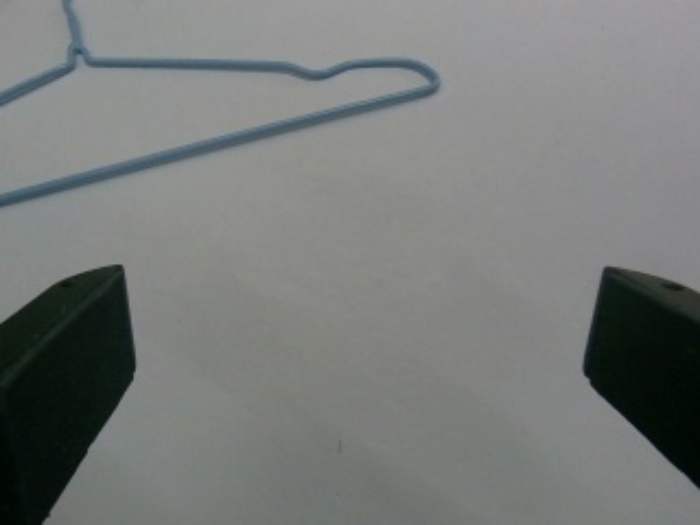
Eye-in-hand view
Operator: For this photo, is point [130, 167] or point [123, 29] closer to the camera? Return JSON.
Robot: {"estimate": "point [130, 167]"}
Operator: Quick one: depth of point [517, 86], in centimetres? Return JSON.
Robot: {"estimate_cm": 28.5}
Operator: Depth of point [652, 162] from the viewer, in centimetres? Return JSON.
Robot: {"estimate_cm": 25.6}
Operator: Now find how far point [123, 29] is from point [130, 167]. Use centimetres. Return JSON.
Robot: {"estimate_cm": 12.7}
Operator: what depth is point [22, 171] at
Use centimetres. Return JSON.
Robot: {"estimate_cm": 23.5}
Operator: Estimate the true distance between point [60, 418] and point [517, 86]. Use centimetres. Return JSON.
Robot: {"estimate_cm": 28.8}
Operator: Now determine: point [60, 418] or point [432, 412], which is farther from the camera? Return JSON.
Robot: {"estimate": "point [432, 412]"}
